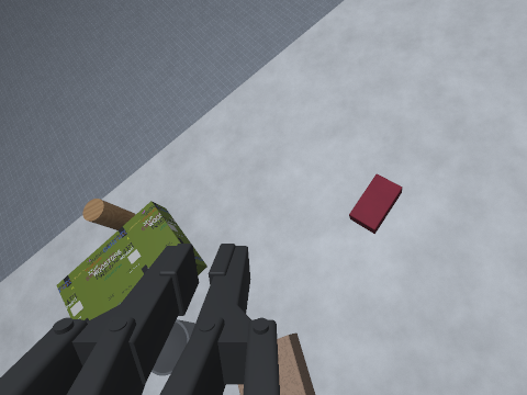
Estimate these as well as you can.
Give me the fingertip distance to the box at x=376, y=203.
~36.7 cm
Give the distance from the end effector fingertips to the box at x=291, y=368.
~32.7 cm
how far do I still have to push forward to be even with pixel x=335, y=239
~30.7 cm
Quick one: fingertip distance to pixel x=427, y=252?
~39.3 cm
In the left-right direction, how far is pixel x=335, y=239 from the fingers?
right: 9.2 cm
